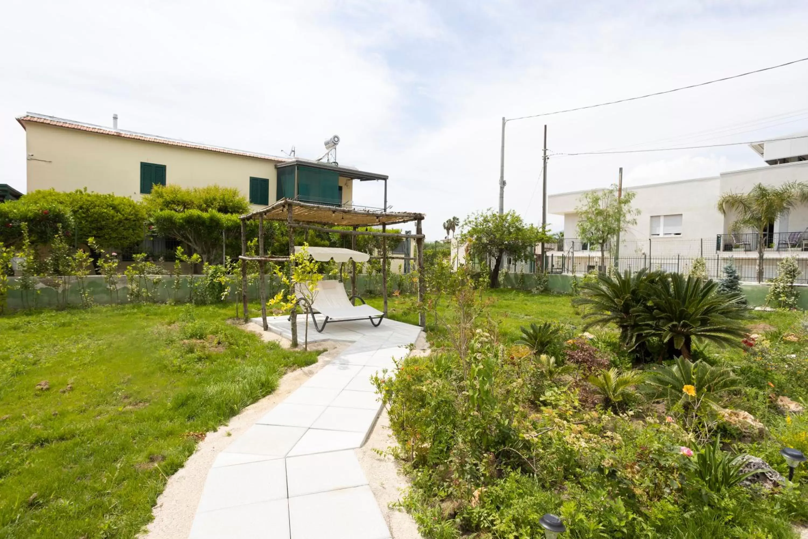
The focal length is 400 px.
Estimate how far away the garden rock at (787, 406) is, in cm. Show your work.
Endpoints: (776, 399), (802, 412)
True size ≈ 30.4 cm
Size in the image = sqrt((802 - 776)^2 + (412 - 399)^2) = 29 px
Depth = focal length * true size / size in the image = 400 * 30.4 / 29 = 419.3 cm
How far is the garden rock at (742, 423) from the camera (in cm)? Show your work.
Endpoints: (721, 409), (764, 434)
True size ≈ 43.8 cm
Size in the image = sqrt((764 - 721)^2 + (434 - 409)^2) = 50 px
Depth = focal length * true size / size in the image = 400 * 43.8 / 50 = 350.4 cm
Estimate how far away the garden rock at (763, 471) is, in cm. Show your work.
Endpoints: (740, 471), (783, 476)
True size ≈ 29.2 cm
Size in the image = sqrt((783 - 740)^2 + (476 - 471)^2) = 43 px
Depth = focal length * true size / size in the image = 400 * 29.2 / 43 = 271.6 cm
